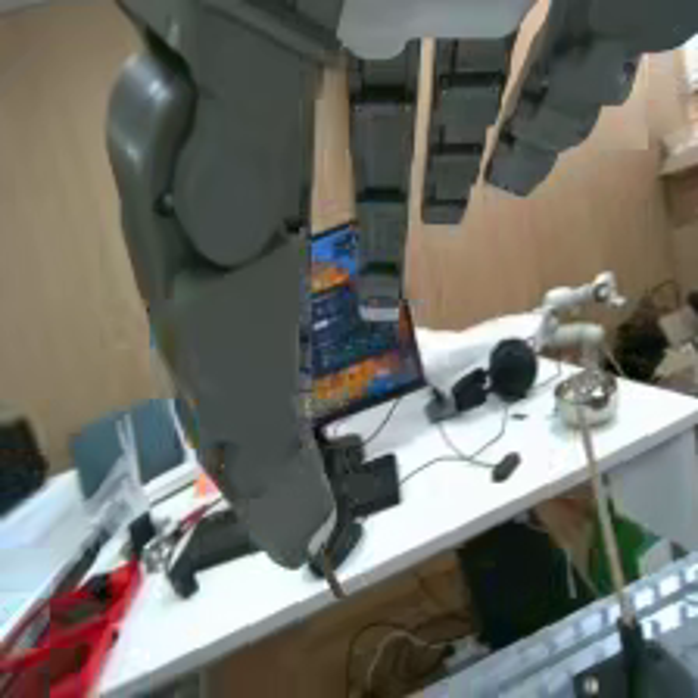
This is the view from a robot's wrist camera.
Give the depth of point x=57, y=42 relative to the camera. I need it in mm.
2434 mm or so.

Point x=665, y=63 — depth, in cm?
Approximately 296.1 cm.

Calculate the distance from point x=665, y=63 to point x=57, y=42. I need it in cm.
Roughly 391.5 cm.

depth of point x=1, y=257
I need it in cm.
Roughly 246.5 cm from the viewpoint.

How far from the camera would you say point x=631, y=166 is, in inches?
About 112.3 in from the camera.

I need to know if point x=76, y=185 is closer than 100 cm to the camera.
Nope.

